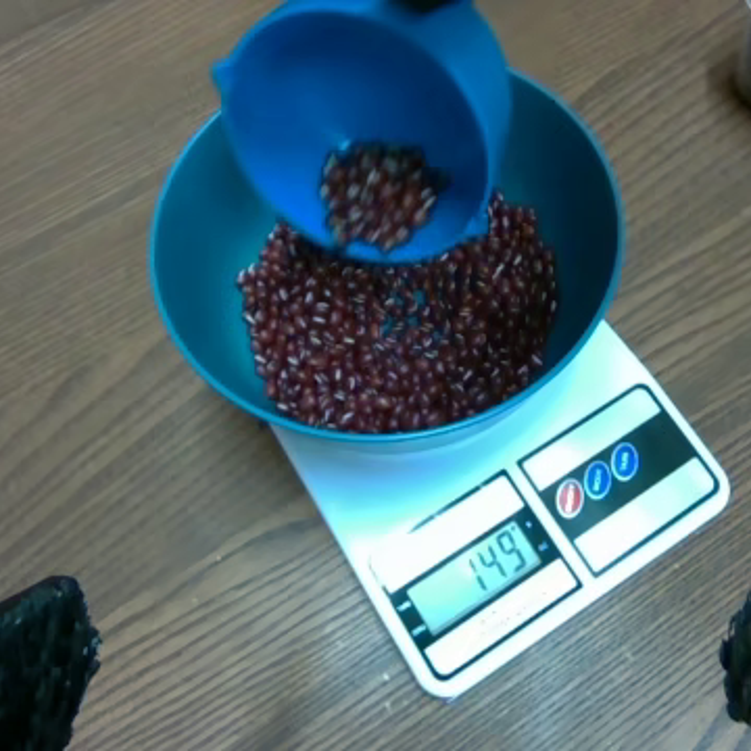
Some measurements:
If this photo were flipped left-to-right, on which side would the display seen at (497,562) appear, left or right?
Left
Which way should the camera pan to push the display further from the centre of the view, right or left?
Left
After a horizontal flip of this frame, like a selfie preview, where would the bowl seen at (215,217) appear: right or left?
Right
